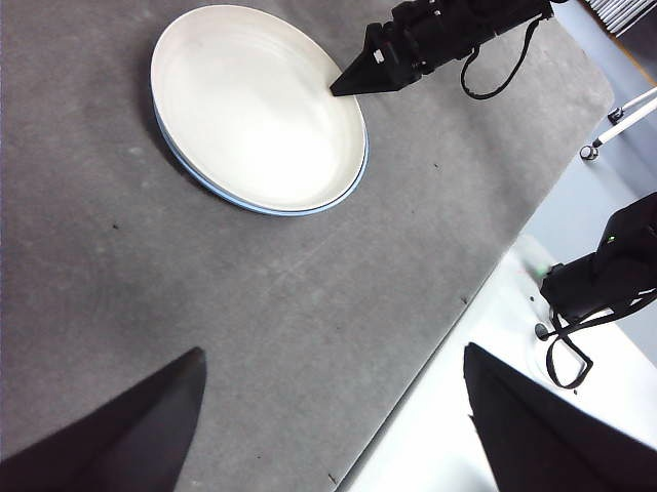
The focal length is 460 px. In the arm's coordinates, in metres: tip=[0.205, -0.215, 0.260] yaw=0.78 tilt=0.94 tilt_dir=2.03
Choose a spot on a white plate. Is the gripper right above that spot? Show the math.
White plate: pixel (252, 118)
Where the gripper would land: (195, 452)
Error right in the picture ≈ 0.007 m
Error up in the picture ≈ 0.289 m
Picture right, in the arm's axes = (cos(yaw), sin(yaw)) = (cos(0.78), sin(0.78)) = (0.711, 0.703)
Picture up, in the arm's axes = (-sin(yaw), cos(yaw)) = (-0.703, 0.711)
Move = error right × picture right + error up × picture up = 0.007 × (0.711, 0.703) + 0.289 × (-0.703, 0.711) = (-0.198, 0.210) m
New position = tip + move = (0.205, -0.215) + (-0.198, 0.210) = (0.007, -0.005) m
Length of the move = √((-0.198)² + 0.210²) = 0.289 m
Lined up (within 0.02 m)? 0.289 ≥ 0.02, so no
